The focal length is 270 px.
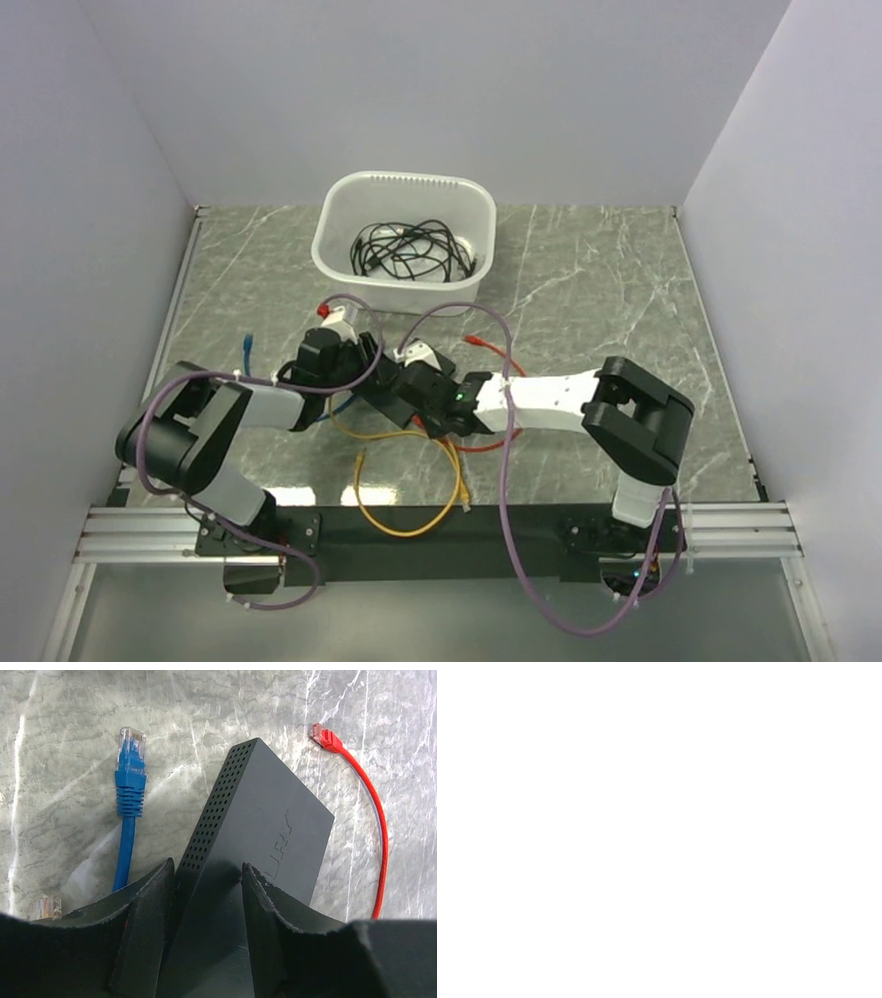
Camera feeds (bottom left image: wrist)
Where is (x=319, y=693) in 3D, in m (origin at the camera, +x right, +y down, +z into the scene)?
(0.094, -0.130, 0.242)

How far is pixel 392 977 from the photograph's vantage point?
2.9 cm

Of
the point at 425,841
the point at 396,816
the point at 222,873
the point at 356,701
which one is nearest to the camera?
the point at 222,873

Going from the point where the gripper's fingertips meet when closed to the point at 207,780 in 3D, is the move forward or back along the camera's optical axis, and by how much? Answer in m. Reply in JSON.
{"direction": "forward", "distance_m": 0.020}

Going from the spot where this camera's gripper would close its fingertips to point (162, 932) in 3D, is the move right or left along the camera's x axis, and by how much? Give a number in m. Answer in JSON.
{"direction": "left", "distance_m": 0.019}

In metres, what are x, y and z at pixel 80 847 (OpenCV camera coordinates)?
(-0.065, 0.005, 0.126)

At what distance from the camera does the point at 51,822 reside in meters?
0.118

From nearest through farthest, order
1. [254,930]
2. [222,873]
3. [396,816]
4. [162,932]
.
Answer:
[254,930], [162,932], [222,873], [396,816]

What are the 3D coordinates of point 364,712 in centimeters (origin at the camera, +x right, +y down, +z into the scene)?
(16.4, -13.7, 29.5)

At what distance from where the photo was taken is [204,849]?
0.145m

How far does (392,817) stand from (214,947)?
0.313m

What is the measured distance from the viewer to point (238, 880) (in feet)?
0.506

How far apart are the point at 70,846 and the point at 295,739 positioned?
0.609 ft

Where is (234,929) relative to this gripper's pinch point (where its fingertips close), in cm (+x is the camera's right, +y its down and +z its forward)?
(1.6, 3.7, 0.5)

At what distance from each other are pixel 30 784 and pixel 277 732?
169mm

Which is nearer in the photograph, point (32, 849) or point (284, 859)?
point (32, 849)

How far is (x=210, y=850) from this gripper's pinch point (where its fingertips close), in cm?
1.2

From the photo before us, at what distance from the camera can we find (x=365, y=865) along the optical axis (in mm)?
300

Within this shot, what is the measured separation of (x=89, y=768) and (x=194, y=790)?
5.9 cm

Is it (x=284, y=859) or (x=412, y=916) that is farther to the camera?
(x=412, y=916)

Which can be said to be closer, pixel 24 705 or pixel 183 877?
pixel 24 705

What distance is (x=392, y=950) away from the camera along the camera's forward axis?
31 mm

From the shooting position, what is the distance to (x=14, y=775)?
0.362 feet

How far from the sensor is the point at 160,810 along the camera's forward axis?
0.493 ft

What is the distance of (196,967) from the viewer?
0.458 feet

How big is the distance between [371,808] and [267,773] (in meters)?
0.204

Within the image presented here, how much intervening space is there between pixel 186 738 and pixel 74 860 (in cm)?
9.2
